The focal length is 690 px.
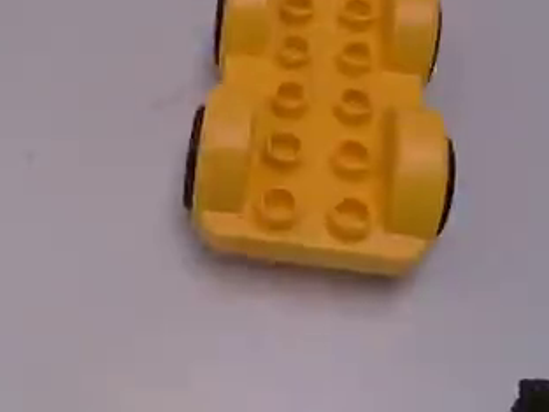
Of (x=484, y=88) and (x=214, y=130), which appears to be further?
(x=484, y=88)

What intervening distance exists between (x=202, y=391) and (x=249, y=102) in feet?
0.221

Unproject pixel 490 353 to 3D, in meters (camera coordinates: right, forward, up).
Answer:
(0.050, 0.170, -0.034)

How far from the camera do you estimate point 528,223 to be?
0.620ft

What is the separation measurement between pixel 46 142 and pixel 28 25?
1.87 inches

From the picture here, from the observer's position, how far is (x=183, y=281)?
171 mm

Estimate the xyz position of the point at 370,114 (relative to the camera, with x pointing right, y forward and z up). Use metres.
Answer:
(0.023, 0.171, 0.022)

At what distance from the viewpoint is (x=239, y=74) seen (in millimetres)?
176

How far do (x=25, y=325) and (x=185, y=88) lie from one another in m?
0.083

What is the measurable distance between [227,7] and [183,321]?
0.268ft

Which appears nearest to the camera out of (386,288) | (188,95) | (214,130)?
(214,130)

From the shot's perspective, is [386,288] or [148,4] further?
[148,4]

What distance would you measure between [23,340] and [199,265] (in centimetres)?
4.7

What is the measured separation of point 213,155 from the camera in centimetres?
15.1

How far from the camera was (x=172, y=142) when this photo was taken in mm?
191

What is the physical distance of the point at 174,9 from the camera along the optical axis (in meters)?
0.217

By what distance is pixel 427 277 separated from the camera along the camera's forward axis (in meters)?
0.178

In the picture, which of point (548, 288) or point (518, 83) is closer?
point (548, 288)

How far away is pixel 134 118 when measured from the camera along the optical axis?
194 mm

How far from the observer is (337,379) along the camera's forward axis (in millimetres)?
163

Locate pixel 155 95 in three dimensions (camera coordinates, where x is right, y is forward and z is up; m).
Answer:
(-0.035, 0.199, 0.033)

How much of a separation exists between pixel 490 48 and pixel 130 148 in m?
0.115

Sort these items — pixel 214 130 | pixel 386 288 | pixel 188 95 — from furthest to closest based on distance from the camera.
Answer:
pixel 188 95 → pixel 386 288 → pixel 214 130
